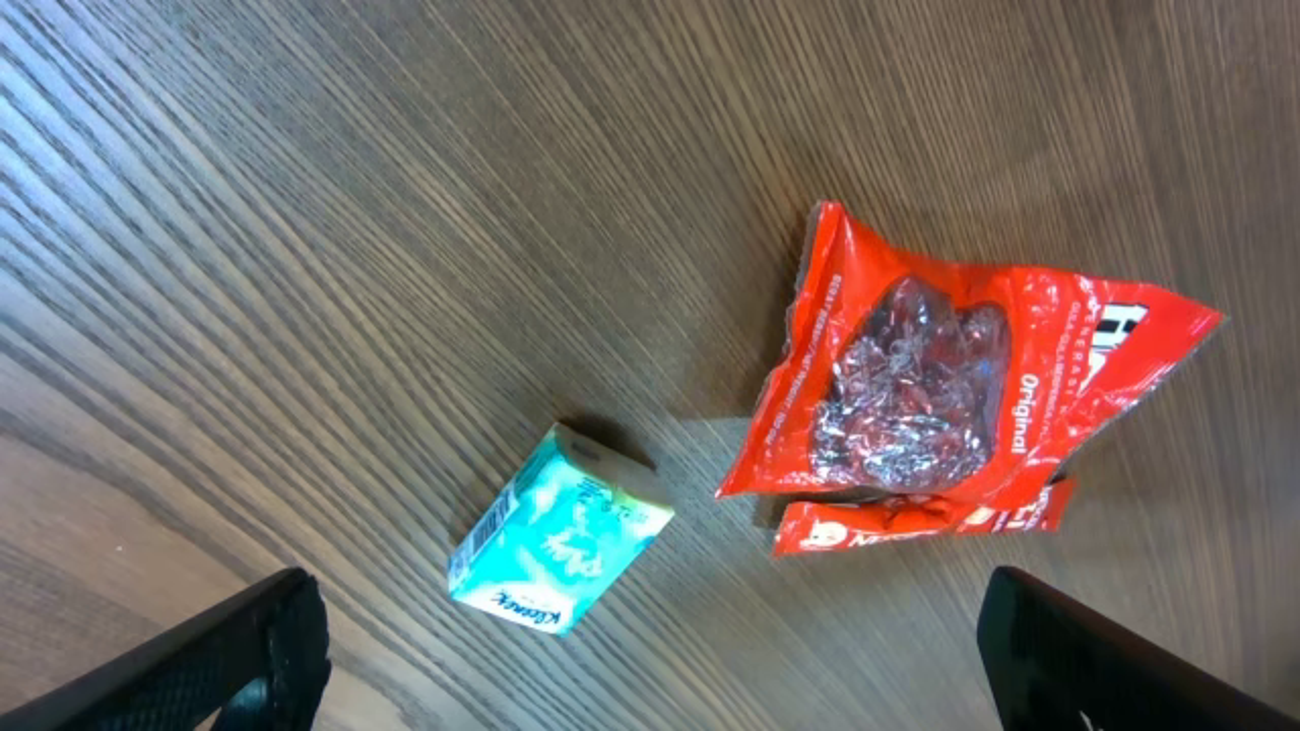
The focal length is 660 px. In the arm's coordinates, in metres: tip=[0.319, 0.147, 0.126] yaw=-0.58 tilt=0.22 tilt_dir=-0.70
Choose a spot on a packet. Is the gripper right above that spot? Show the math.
Packet: pixel (959, 366)
Going straight down, the gripper lands at: (558, 277)
Offset right in the picture: about 0.132 m
Offset up in the picture: about -0.030 m
Picture right, in the arm's axes = (cos(yaw), sin(yaw)) = (cos(-0.58), sin(-0.58)) = (0.836, -0.548)
Picture up, in the arm's axes = (-sin(yaw), cos(yaw)) = (0.548, 0.836)
Move = offset right * picture right + offset up * picture up = 0.132 * (0.836, -0.548) + (-0.030) * (0.548, 0.836) = (0.094, -0.097) m
Target = tip + move = (0.319, 0.147) + (0.094, -0.097) = (0.413, 0.050) m
Distance to move = sqrt(0.094^2 + (-0.097)^2) = 0.135 m
Lined up (within 0.02 m)? 0.135 >= 0.02, so no
